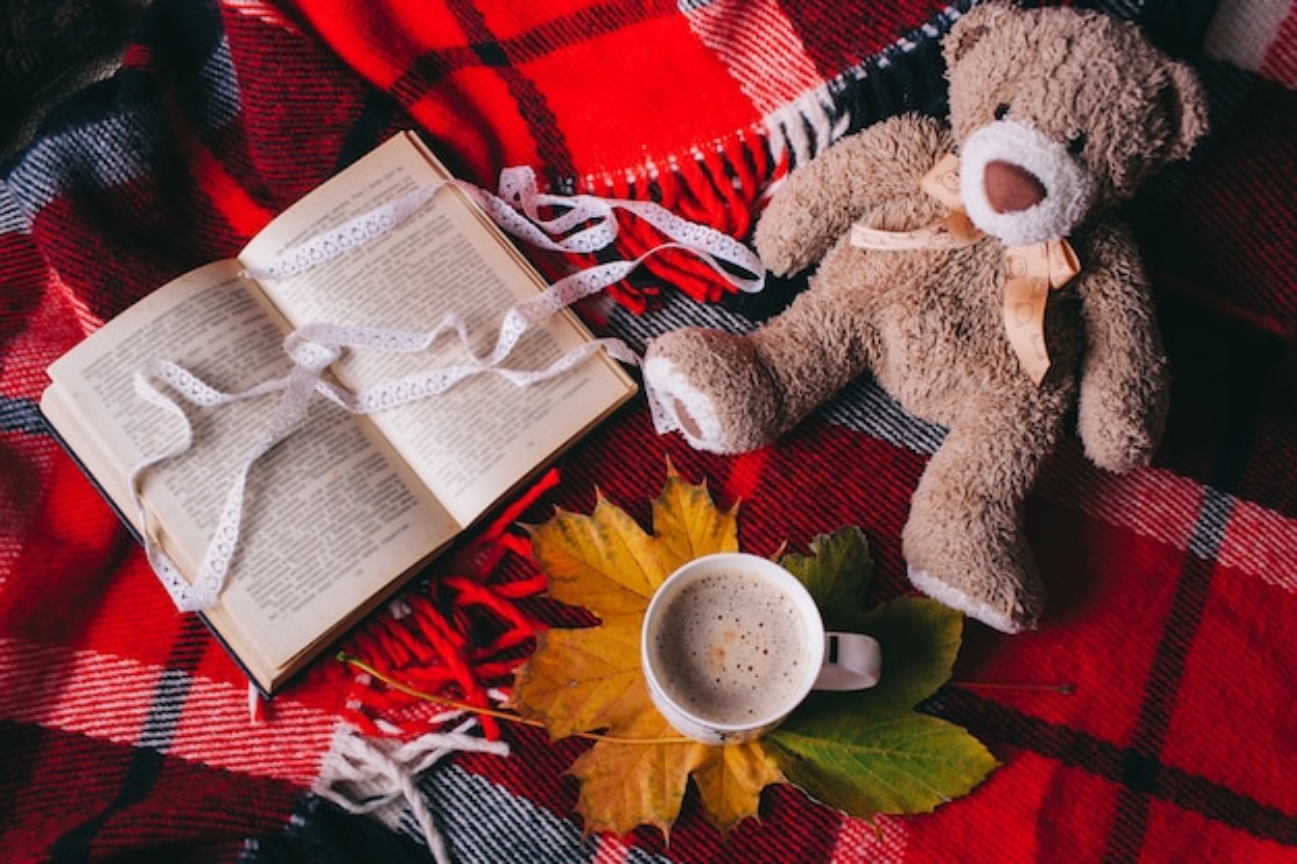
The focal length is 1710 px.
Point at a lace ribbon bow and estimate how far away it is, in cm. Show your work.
Location: (330, 336)
Opposite edges: (131, 492), (659, 206)
Span in the image = √((659 - 131)² + (492 - 206)²) = 600 px
True span ≈ 30.1 cm
Distance from the camera = focal length × true span / span in the image = 1710 × 30.1 / 600 = 85.8 cm
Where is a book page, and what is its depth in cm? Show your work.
Location: (295, 485)
Opposite edges: (108, 324), (373, 593)
Span in the image = √((373 - 108)² + (593 - 324)²) = 378 px
True span ≈ 18.1 cm
Distance from the camera = focal length × true span / span in the image = 1710 × 18.1 / 378 = 81.9 cm
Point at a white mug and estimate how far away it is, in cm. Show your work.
Location: (742, 649)
Opposite edges: (641, 641), (881, 657)
Span in the image = √((881 - 641)² + (657 - 641)²) = 241 px
True span ≈ 10.7 cm
Distance from the camera = focal length × true span / span in the image = 1710 × 10.7 / 241 = 75.9 cm
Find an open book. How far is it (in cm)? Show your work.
Location: (336, 454)
Opposite edges: (133, 529), (539, 280)
Span in the image = √((539 - 133)² + (529 - 280)²) = 476 px
True span ≈ 23.2 cm
Distance from the camera = focal length × true span / span in the image = 1710 × 23.2 / 476 = 83.3 cm
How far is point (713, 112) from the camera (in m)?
0.86
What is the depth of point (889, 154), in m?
0.80
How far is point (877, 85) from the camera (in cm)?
81.6
